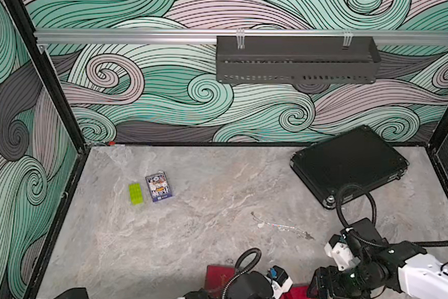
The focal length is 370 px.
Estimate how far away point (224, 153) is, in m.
1.22
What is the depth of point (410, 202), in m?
1.09
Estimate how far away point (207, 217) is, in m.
1.06
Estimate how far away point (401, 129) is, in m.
1.24
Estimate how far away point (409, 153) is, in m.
1.22
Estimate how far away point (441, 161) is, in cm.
125.6
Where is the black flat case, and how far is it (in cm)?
(347, 161), 112.2 cm
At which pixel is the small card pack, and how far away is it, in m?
(159, 186), 1.104 m
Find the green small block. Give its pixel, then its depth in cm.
(136, 195), 108.7 cm
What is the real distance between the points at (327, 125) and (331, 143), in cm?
9.0
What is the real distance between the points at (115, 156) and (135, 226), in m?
0.29
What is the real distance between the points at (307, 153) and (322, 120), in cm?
15.2
